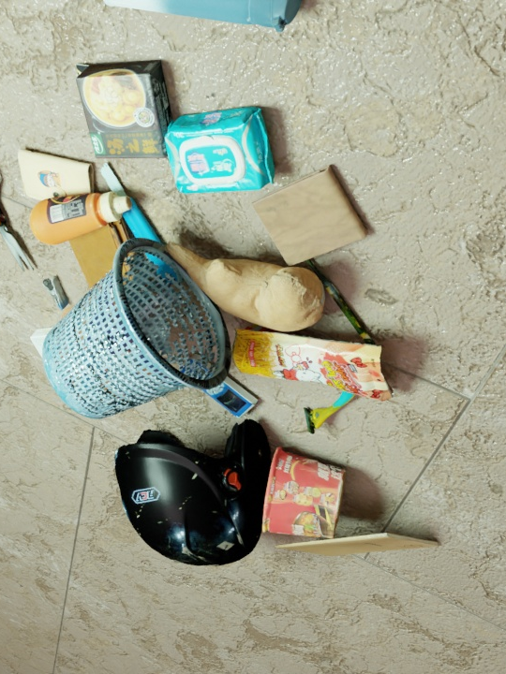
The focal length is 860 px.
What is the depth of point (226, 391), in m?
1.327
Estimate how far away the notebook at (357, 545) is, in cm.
137.4
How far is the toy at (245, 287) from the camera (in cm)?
114.3
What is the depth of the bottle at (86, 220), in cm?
119.8
